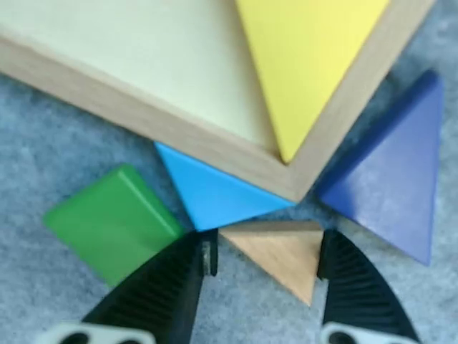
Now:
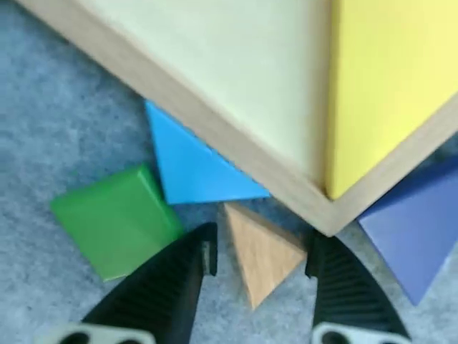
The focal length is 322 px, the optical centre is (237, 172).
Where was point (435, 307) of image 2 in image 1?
[449, 253]
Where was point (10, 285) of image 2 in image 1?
[21, 310]
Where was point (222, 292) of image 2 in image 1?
[219, 279]
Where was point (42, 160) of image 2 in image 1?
[9, 184]
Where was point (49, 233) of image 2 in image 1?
[38, 253]
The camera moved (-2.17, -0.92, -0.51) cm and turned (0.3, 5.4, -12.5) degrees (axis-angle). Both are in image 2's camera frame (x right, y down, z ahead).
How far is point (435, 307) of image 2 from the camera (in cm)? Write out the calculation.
In image 1: (449, 253)
Lens distortion: small
Corrected for the turn = (449, 253) rotated by (-0.3, -5.4, 12.5) degrees = (387, 289)
Shift in x = 387 − 435 = -48 px
Pixels from centre = 387 − 237 = 150 px
Depth = (focal length × move right − pixels from centre × move ahead) ÷ shift = (322 × (-2.17) − 150 × (-0.51)) ÷ (-48) = (-698.74 − (-76.5)) ÷ (-48) = -622.24 ÷ (-48) = 13.0 cm
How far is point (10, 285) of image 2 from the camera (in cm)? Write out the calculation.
In image 1: (21, 310)
Lens distortion: small
Corrected for the turn = (21, 310) rotated by (-0.3, -5.4, 12.5) degrees = (-54, 265)
Shift in x = -54 − 10 = -64 px
Pixels from centre = -54 − 237 = -291 px
Depth = (focal length × move right − pixels from centre × move ahead) ÷ shift = (322 × (-2.17) − (-291) × (-0.51)) ÷ (-64) = (-698.74 − 148.41) ÷ (-64) = -847.15 ÷ (-64) = 13.2 cm
